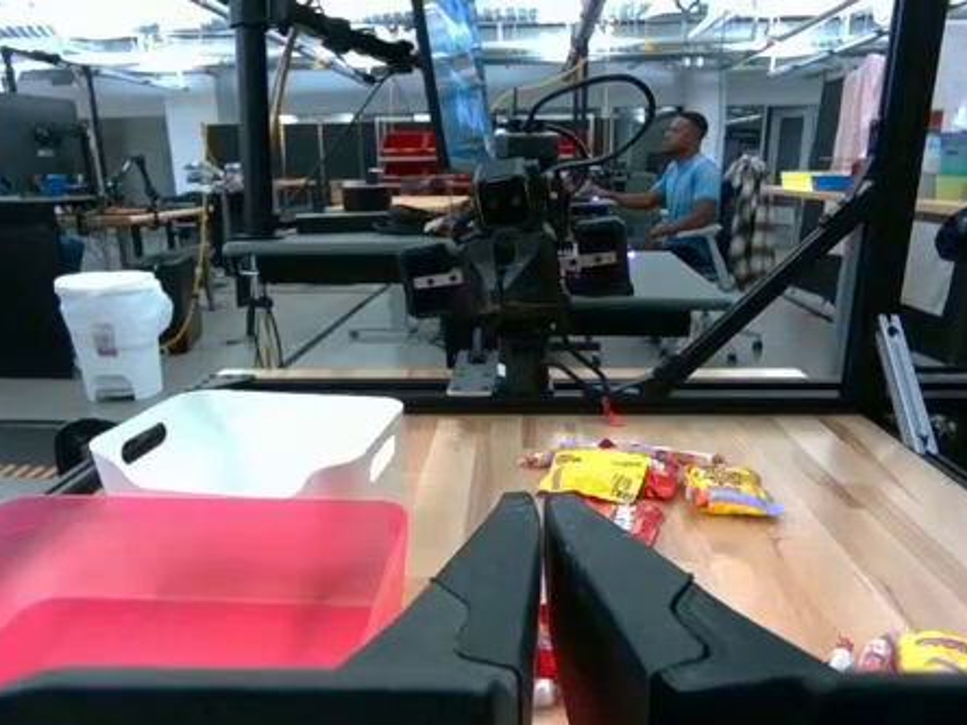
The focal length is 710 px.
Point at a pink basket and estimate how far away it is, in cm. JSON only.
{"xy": [101, 580], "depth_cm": 43.7}
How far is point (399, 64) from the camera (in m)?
1.295
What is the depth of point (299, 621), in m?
0.417
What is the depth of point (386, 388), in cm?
82.3
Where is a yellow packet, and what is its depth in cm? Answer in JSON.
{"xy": [593, 471], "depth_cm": 58.7}
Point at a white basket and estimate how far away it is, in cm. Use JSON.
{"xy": [255, 445], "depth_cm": 59.6}
